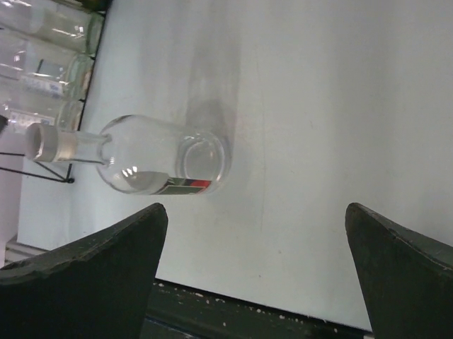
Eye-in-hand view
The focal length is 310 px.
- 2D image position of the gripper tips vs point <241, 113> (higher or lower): lower
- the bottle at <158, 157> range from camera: 33.6 cm
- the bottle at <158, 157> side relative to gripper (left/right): left
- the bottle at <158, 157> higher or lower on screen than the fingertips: higher
